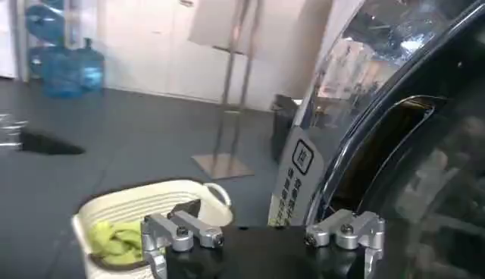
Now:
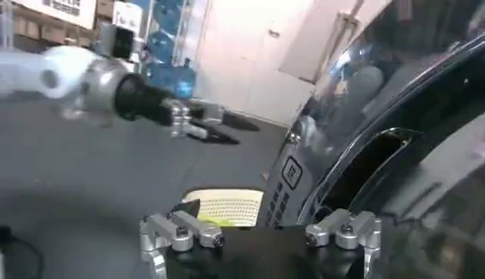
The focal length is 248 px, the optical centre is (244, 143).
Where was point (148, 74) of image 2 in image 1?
[36, 62]
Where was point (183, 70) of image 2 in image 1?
[83, 53]
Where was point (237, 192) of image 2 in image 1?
[153, 191]
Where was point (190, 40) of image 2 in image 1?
[86, 15]
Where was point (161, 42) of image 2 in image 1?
[46, 19]
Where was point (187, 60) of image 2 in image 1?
[87, 40]
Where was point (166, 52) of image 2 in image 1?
[55, 32]
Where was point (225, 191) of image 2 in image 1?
[137, 192]
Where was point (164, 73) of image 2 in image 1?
[59, 58]
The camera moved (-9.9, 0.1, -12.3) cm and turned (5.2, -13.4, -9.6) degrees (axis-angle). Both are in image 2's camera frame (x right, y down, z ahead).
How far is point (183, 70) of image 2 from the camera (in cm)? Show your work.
In image 1: (83, 53)
Lens distortion: small
Corrected for the turn = (83, 53) rotated by (-5.2, 13.4, 9.6) degrees = (171, 68)
Parallax in x = 171 - 183 = -12 px
Pixels from centre = 171 - 244 = -73 px
Depth = (focal length * move right - pixels from centre * move ahead) / parallax = (248 * (-9.9) - (-73) * (-12.3)) / (-12) = (-2455.2 - 897.9) / (-12) = -3353.1 / (-12) = 279.4 cm
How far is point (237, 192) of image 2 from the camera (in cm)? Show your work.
In image 1: (153, 191)
Lens distortion: small
Corrected for the turn = (153, 191) rotated by (-5.2, 13.4, 9.6) degrees = (205, 201)
Parallax in x = 205 - 237 = -32 px
Pixels from centre = 205 - 244 = -39 px
Depth = (focal length * move right - pixels from centre * move ahead) / parallax = (248 * (-9.9) - (-39) * (-12.3)) / (-32) = (-2455.2 - 479.7) / (-32) = -2934.9 / (-32) = 91.7 cm
